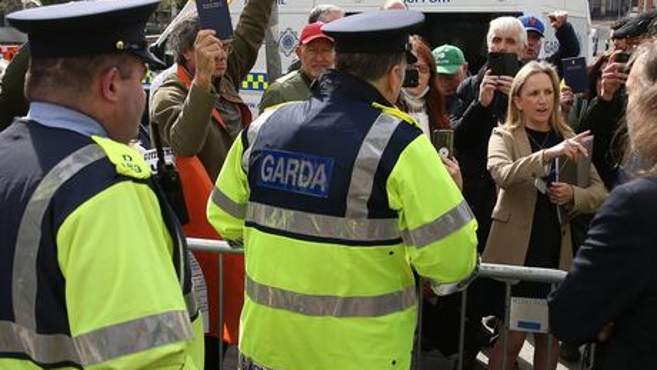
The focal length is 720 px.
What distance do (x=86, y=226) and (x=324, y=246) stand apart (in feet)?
2.80

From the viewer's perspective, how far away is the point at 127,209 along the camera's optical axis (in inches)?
62.3

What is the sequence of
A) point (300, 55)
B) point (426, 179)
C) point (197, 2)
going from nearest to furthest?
point (426, 179), point (197, 2), point (300, 55)

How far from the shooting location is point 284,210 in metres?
2.30

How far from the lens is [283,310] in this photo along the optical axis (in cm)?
233

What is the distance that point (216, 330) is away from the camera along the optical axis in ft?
11.9

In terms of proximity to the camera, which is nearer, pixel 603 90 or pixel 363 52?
pixel 363 52

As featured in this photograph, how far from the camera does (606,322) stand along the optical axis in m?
1.78

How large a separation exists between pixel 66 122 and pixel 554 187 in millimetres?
2630

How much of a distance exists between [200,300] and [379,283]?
1.58m

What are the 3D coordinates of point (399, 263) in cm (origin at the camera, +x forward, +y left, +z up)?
(228, -22, -25)

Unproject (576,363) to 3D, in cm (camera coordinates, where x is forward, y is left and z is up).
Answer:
(465, -161, -116)

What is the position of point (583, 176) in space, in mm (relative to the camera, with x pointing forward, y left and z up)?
(3772, -1360, 45)

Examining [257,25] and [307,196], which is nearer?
[307,196]

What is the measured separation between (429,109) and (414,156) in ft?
7.09

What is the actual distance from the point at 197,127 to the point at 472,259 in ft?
5.02

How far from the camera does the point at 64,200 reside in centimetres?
157

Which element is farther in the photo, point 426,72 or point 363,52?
point 426,72

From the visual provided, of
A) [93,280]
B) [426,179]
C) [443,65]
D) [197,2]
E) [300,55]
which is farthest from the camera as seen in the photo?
[443,65]

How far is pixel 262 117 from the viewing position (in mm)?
2586

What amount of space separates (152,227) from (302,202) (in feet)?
2.28

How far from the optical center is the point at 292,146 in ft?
7.46

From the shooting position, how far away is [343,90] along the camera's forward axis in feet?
7.51
